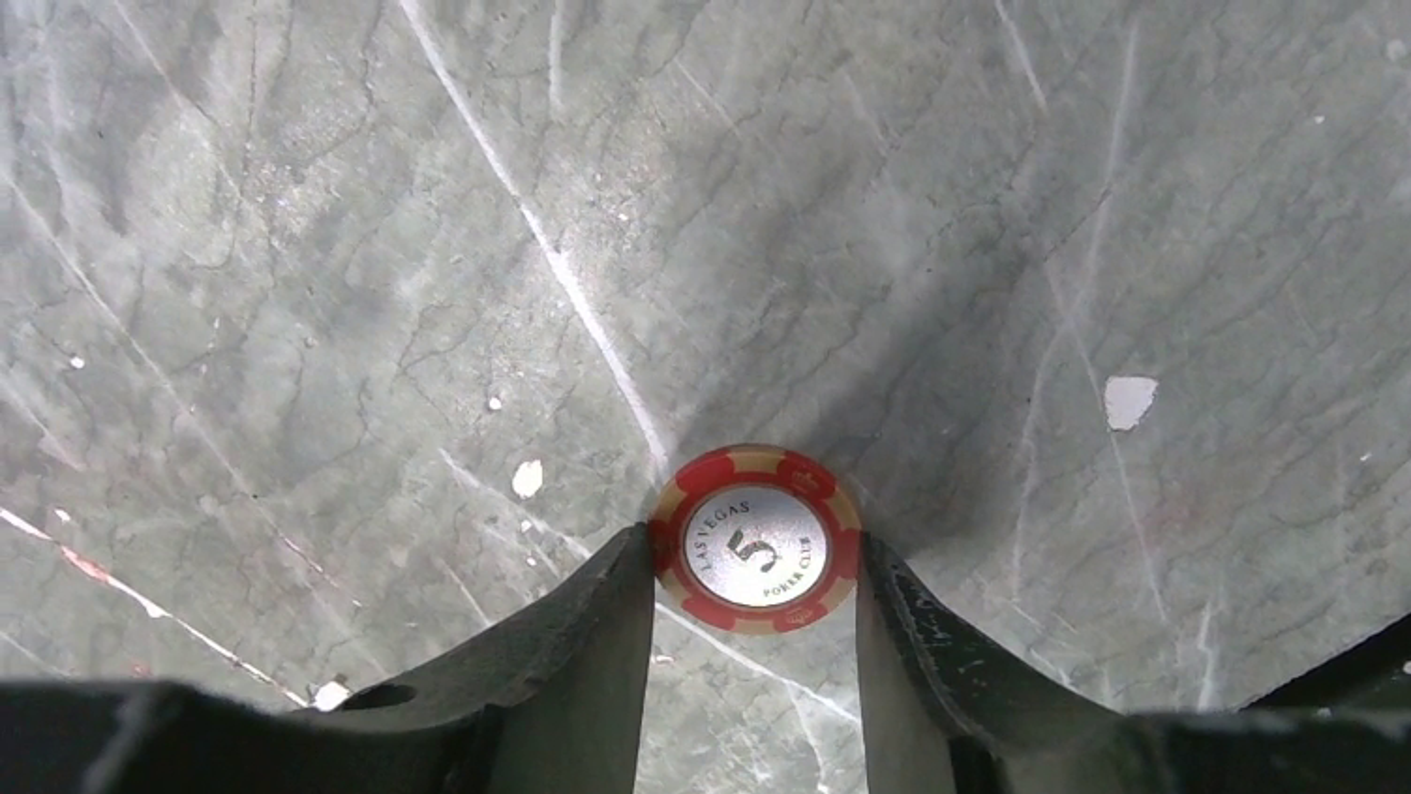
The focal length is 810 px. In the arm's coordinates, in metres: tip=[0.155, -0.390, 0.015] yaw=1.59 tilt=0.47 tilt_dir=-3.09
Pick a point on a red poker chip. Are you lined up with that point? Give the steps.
Red poker chip: pixel (757, 550)
Where the gripper would land: (760, 550)
Gap right in the picture ≈ 0.000 m
Gap up in the picture ≈ 0.002 m
Picture right, in the arm's axes = (cos(yaw), sin(yaw)) = (cos(1.59), sin(1.59)) = (-0.019, 1.000)
Picture up, in the arm's axes = (-sin(yaw), cos(yaw)) = (-1.000, -0.019)
Move = gap right · picture right + gap up · picture up = 0.000 · (-0.019, 1.000) + 0.002 · (-1.000, -0.019) = (-0.002, 0.000) m
New position = tip + move = (0.155, -0.390) + (-0.002, 0.000) = (0.153, -0.390) m
Distance to move = √((-0.002)² + 0.000²) = 0.002 m
Lined up (within 0.02 m)? 0.002 < 0.02, so yes
